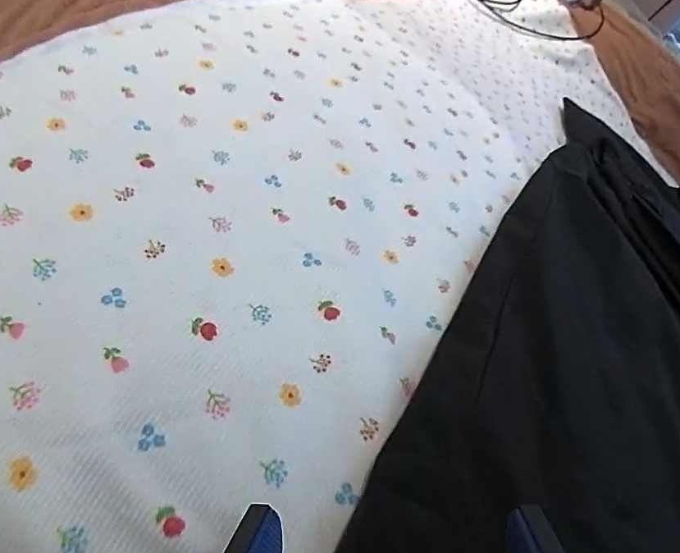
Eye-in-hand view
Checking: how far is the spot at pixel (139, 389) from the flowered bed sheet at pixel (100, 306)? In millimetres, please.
The vector from the spot at pixel (139, 389) to the flowered bed sheet at pixel (100, 306) has a length of 25 millimetres.

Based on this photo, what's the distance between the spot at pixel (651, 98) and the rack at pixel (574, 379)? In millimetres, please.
I can't see the rack here.

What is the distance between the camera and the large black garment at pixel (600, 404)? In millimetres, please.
The depth at the large black garment at pixel (600, 404) is 195 millimetres.

